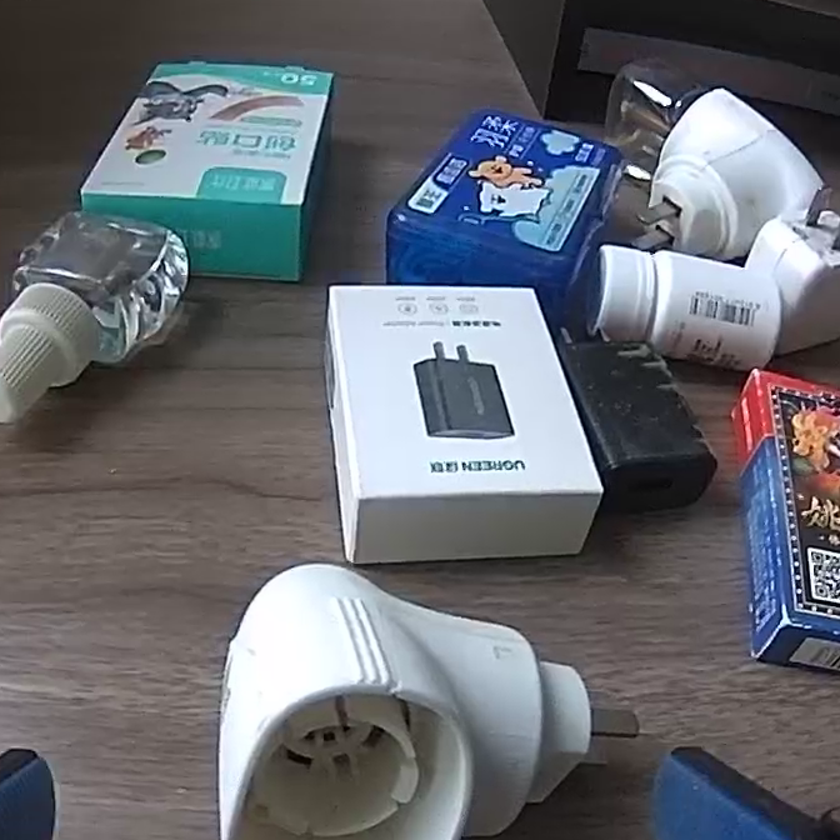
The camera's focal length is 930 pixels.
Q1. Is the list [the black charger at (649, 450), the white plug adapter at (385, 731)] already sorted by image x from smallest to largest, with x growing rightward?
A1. No

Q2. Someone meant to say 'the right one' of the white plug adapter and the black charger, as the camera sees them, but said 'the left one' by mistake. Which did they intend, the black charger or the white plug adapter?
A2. The black charger

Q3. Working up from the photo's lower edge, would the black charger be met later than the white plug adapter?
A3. Yes

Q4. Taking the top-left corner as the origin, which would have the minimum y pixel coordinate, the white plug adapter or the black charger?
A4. The black charger

